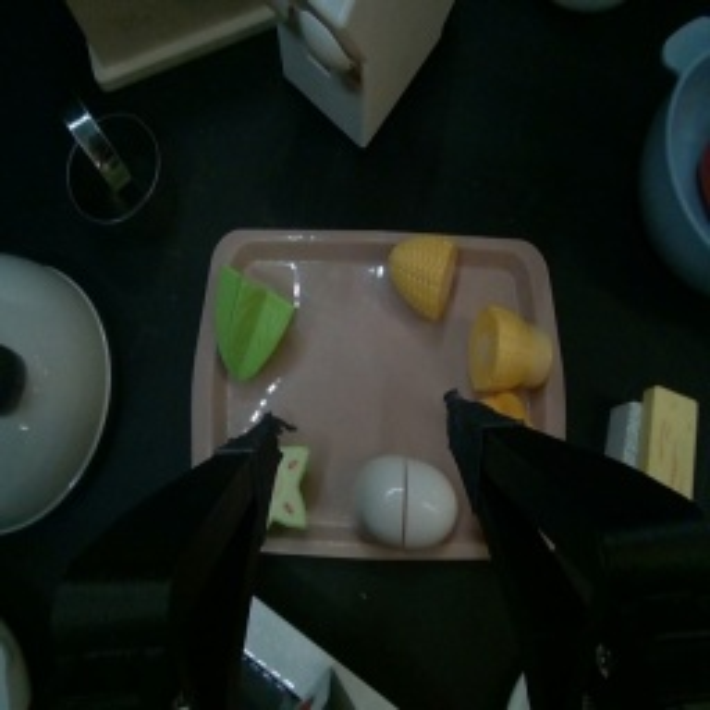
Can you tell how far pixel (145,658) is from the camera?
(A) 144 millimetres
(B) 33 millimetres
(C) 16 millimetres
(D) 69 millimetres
D
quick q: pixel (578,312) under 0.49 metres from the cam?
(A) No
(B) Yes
B
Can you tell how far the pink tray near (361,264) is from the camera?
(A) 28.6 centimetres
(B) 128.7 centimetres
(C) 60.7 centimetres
A
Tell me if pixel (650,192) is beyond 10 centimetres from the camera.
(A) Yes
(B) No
A
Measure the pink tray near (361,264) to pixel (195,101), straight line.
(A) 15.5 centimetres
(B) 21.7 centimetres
A
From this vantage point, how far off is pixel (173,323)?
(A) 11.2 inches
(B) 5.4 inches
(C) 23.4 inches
A
